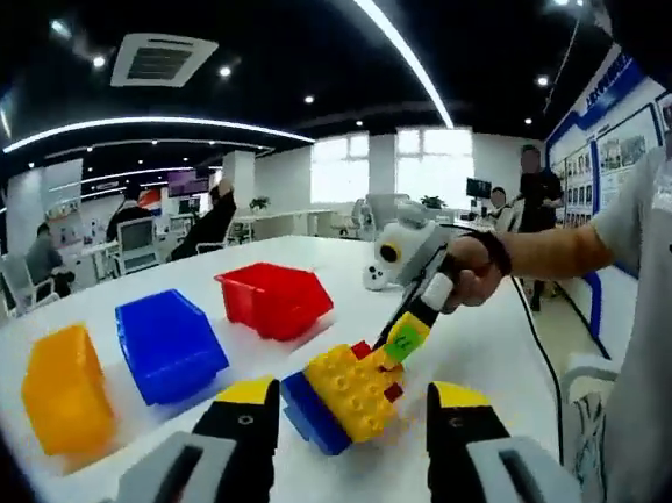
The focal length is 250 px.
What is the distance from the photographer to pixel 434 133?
3.652 m

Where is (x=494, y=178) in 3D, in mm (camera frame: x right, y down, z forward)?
(2520, -1227, 3259)

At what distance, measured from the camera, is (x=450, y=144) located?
11.650 ft

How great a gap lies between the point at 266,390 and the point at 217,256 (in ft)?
3.067

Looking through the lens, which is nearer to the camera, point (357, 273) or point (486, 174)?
point (357, 273)

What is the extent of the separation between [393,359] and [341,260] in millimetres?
624

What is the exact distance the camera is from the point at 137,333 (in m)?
0.261

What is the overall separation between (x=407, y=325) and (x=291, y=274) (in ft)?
0.958

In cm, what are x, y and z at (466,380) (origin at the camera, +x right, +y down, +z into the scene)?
(15.3, 14.9, 23.2)

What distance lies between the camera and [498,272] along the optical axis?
0.245m

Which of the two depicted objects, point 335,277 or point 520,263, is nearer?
point 520,263

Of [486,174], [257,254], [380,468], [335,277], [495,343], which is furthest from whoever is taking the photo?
[486,174]

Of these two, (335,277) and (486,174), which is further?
(486,174)

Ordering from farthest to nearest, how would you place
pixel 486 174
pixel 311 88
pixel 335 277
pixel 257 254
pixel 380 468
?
pixel 486 174 → pixel 311 88 → pixel 257 254 → pixel 335 277 → pixel 380 468

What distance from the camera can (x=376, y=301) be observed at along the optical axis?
477 mm

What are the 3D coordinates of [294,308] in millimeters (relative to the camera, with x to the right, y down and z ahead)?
(-60, 81, 346)

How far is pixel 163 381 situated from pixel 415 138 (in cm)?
448.6

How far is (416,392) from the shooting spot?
0.227 m

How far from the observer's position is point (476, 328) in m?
0.345

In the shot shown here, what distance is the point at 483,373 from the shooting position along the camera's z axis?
0.238m

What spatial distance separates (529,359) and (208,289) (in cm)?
66.0

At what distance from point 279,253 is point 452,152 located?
377.8 cm

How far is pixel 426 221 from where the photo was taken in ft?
0.878
